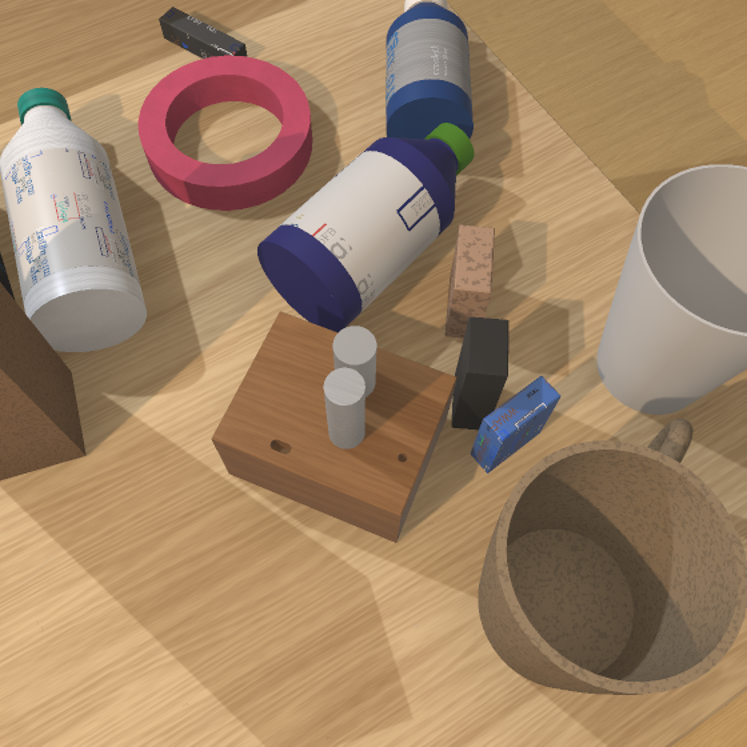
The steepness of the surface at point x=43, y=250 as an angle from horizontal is 18°.
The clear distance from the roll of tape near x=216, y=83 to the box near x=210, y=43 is 0.6 cm.
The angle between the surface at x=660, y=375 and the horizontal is 83°.
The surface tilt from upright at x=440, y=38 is 77°.
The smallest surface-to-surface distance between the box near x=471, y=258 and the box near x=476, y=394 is 2.7 cm.
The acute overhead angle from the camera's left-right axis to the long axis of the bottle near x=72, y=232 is 71°.
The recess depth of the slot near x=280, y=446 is 0.5 cm.
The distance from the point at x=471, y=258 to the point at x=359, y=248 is 6.1 cm.
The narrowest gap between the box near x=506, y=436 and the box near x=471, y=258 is 5.2 cm.
